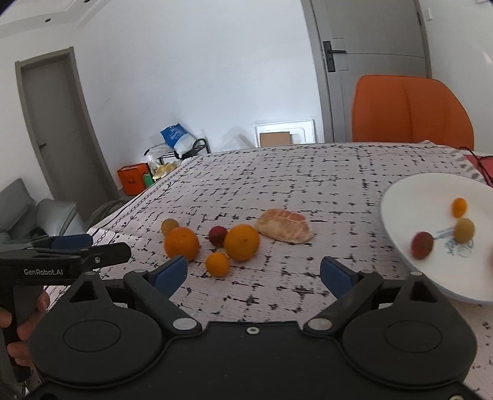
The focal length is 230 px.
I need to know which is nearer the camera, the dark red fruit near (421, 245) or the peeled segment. the dark red fruit
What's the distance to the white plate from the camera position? about 0.226 meters
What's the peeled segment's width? about 0.036 meters
